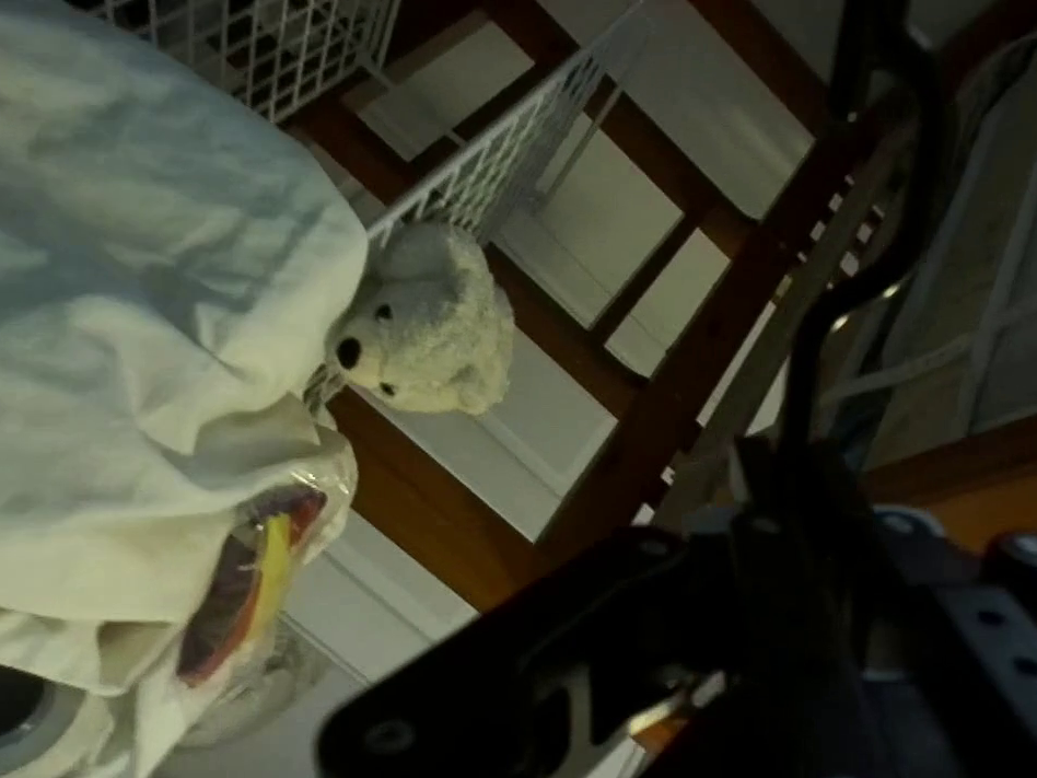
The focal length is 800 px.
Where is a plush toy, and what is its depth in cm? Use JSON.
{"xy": [422, 335], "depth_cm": 39.1}
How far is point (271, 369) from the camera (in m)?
0.35
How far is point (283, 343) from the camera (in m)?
0.35
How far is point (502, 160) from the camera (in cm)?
52.4
